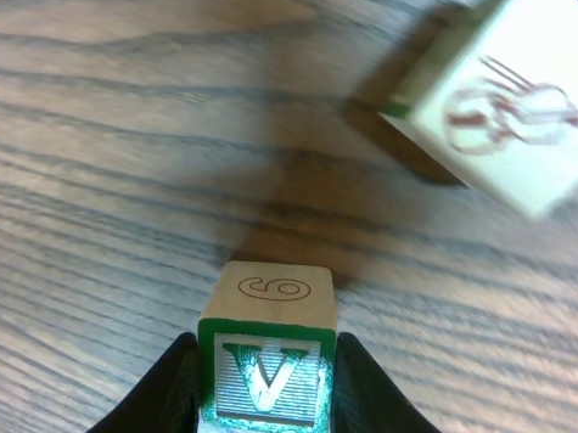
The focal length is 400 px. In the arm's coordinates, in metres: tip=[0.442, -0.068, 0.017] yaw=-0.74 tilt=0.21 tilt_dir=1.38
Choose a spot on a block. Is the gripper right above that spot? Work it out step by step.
Block: at (265, 359)
Spot straight below the gripper: (256, 354)
Error right in the picture ≈ 0.003 m
Error up in the picture ≈ 0.007 m
Picture right, in the arm's axes = (cos(yaw), sin(yaw)) = (cos(-0.74), sin(-0.74)) = (0.738, -0.674)
Picture up, in the arm's axes = (-sin(yaw), cos(yaw)) = (0.674, 0.738)
Move = error right × picture right + error up × picture up = 0.003 × (0.738, -0.674) + 0.007 × (0.674, 0.738) = (0.007, 0.003) m
Goal = tip + move = (0.442, -0.068) + (0.007, 0.003) = (0.449, -0.065) m
Distance to move = √(0.007² + 0.003²) = 0.008 m
Lined up (within 0.02 m)? 0.008 < 0.02, so yes
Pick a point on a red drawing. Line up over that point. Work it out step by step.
Red drawing: at (509, 99)
Spot straight below the gripper: (256, 354)
Error right in the picture ≈ 0.042 m
Error up in the picture ≈ 0.059 m
Picture right, in the arm's axes = (cos(yaw), sin(yaw)) = (cos(-0.74), sin(-0.74)) = (0.738, -0.674)
Picture up, in the arm's axes = (-sin(yaw), cos(yaw)) = (0.674, 0.738)
Move = error right × picture right + error up × picture up = 0.042 × (0.738, -0.674) + 0.059 × (0.674, 0.738) = (0.071, 0.015) m
Goal = tip + move = (0.442, -0.068) + (0.071, 0.015) = (0.513, -0.053) m
Distance to move = √(0.071² + 0.015²) = 0.073 m
Lined up before moving (within 0.02 m)? 0.073 ≥ 0.02, so no
